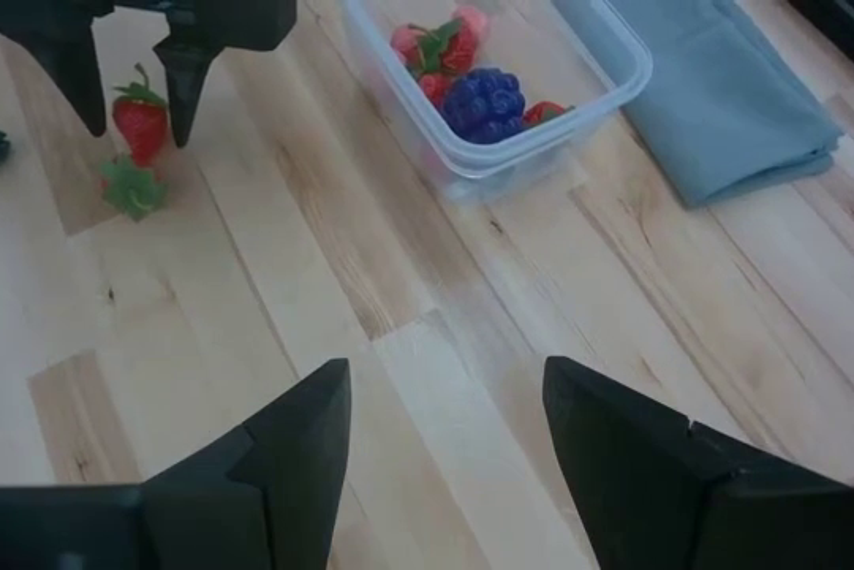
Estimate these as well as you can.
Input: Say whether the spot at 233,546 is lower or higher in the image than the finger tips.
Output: lower
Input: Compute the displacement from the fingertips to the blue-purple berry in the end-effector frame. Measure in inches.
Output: 1.4 to the right / 2.0 up / 8.5 forward
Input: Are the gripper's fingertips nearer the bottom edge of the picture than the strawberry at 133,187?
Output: yes
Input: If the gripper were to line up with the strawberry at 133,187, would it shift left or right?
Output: left
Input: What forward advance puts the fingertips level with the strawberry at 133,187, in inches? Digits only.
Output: 7.9
